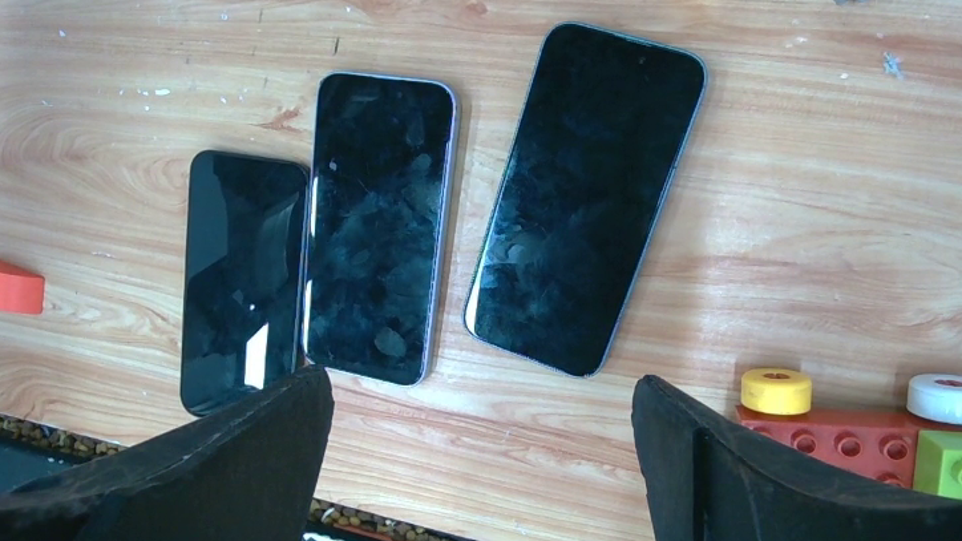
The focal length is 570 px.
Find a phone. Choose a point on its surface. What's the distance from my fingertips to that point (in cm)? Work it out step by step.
Where the fingertips would meet: pixel (479, 379), depth ≈ 14.9 cm
Phone: pixel (614, 95), depth ≈ 23.9 cm
Forward = object depth - fingertip depth = 23.9 - 14.9 = 9.0 cm
Right of the fingertips ≈ 5.3 cm
Down from the fingertips ≈ -10.9 cm
Total distance = sqrt(forward^2 + right^2 + down^2) = sqrt(9.0^2 + 5.3^2 + (-10.9)^2) = 15.1 cm
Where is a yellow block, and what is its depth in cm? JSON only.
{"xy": [775, 387], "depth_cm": 22.9}
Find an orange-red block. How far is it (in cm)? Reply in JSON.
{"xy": [4, 287], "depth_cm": 33.8}
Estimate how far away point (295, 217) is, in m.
0.286
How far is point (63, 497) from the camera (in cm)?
6.5
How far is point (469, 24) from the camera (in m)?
0.257
